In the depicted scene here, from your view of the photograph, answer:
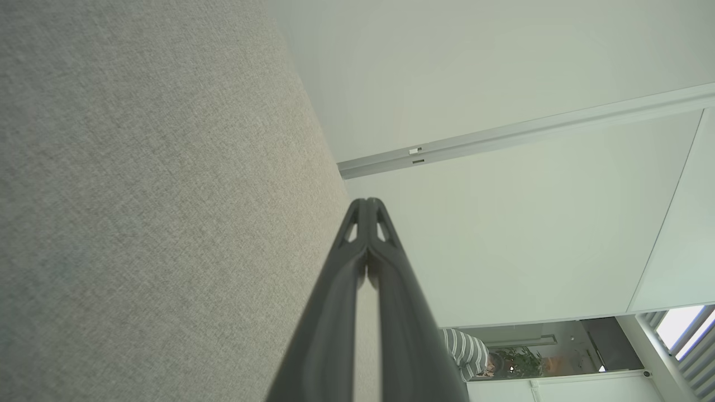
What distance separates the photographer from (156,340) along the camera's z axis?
138 mm

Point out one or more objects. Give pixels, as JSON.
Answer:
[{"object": "person", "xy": [463, 349]}]

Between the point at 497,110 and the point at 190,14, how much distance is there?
0.623 metres

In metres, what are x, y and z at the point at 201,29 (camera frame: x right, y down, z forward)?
(-0.124, -0.129, 0.210)

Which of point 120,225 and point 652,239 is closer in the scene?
point 120,225

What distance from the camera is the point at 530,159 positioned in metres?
0.706

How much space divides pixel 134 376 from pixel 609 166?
37.22 inches

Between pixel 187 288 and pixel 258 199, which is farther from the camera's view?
pixel 258 199

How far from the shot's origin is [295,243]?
0.278 meters

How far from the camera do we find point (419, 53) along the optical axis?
1.909 feet

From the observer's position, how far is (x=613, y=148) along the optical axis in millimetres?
651

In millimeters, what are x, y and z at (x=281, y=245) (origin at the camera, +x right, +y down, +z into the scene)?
(-71, 50, 253)

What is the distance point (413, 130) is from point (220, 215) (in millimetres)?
593

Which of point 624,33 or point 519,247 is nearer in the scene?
point 624,33

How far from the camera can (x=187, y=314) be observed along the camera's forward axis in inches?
6.16

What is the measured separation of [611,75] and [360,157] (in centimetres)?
59.1

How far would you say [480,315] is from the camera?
115.6cm

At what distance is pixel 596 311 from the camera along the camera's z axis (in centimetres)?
102.9
